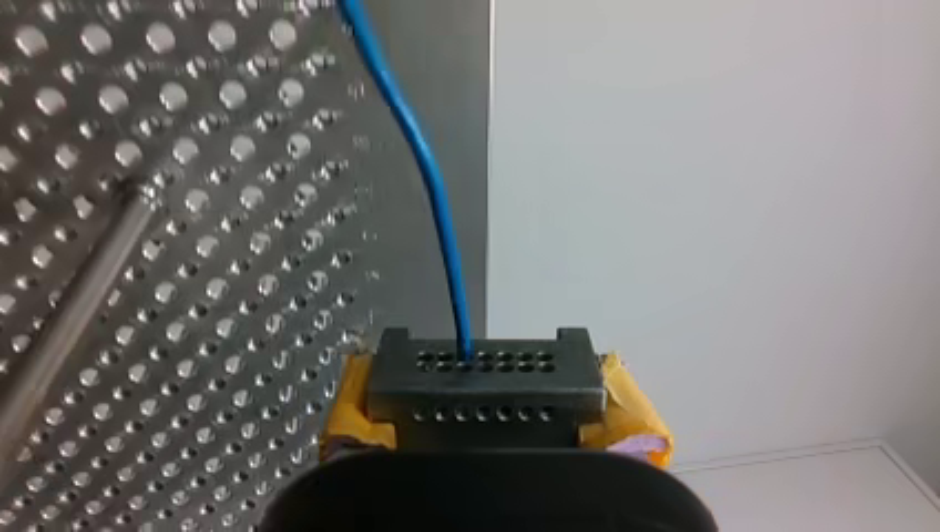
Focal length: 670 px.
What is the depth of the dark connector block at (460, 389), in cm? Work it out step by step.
True span ~ 4.1 cm
Edge pixels: (369, 389), (604, 389)
Apparent span = 604 - 369 = 235 px
Distance = focal length * true span / apparent span = 670 * 4.1 / 235 = 11.7 cm
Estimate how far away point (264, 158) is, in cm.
25.2
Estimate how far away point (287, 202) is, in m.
0.262
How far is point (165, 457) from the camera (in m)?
0.320
